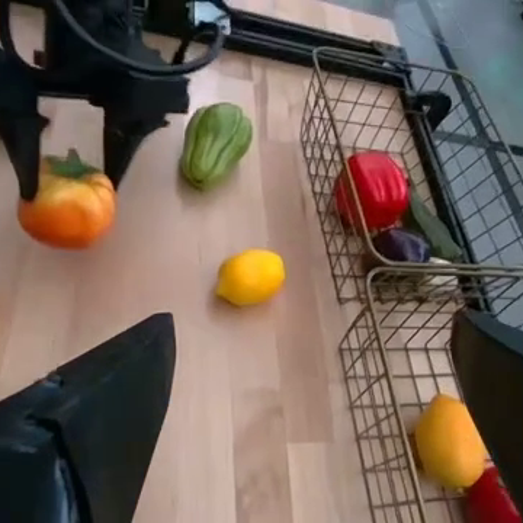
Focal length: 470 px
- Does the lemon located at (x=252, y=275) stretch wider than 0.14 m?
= no
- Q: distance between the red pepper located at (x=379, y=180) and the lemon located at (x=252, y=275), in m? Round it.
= 0.19
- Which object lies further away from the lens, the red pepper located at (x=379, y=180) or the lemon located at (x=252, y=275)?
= red pepper
